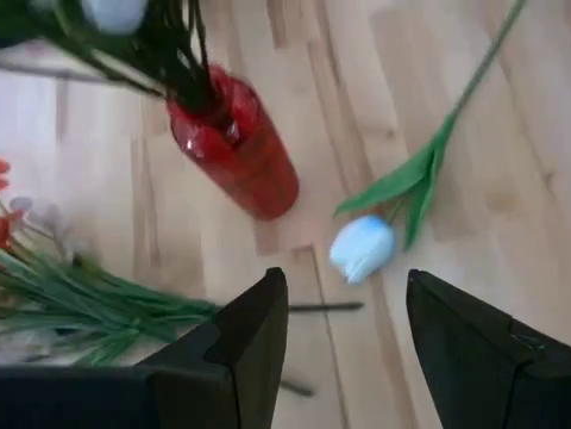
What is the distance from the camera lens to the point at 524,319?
0.24m

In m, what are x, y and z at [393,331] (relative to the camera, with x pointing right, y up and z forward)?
(0.074, -0.080, 0.258)

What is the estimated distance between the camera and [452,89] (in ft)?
0.98

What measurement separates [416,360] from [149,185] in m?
0.25

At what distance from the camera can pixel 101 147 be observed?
35.4 centimetres

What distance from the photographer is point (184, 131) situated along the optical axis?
0.20m

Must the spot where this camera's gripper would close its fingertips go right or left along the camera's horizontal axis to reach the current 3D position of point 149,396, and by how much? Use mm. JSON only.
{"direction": "left", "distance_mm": 31}

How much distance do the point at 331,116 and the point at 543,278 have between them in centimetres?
19.7

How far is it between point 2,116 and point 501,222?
45.3 centimetres

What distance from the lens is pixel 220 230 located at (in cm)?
30.7

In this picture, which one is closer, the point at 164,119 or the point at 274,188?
the point at 274,188

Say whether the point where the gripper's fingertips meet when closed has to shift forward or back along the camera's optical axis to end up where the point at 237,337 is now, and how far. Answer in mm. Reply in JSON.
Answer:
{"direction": "back", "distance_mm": 41}

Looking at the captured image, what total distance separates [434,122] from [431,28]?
90 mm

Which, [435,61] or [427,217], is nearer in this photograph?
[427,217]

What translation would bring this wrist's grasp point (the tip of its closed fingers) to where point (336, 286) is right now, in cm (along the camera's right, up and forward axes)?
(1.8, -3.2, 16.8)

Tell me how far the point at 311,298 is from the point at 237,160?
0.383 ft

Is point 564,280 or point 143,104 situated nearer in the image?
point 564,280

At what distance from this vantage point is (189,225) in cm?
31.4

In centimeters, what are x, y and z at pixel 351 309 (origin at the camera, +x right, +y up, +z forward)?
(4.7, -6.7, 26.9)

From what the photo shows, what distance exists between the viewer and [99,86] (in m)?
0.38

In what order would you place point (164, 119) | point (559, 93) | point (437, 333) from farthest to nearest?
point (164, 119) → point (559, 93) → point (437, 333)

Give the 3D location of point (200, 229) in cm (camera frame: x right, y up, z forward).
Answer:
(-6.7, -1.2, 31.1)

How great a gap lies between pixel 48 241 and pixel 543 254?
0.37 metres

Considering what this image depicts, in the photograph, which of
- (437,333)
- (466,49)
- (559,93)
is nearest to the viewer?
(437,333)

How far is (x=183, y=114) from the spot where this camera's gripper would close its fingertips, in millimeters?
128

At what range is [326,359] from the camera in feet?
0.86

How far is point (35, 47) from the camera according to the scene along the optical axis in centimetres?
40.6
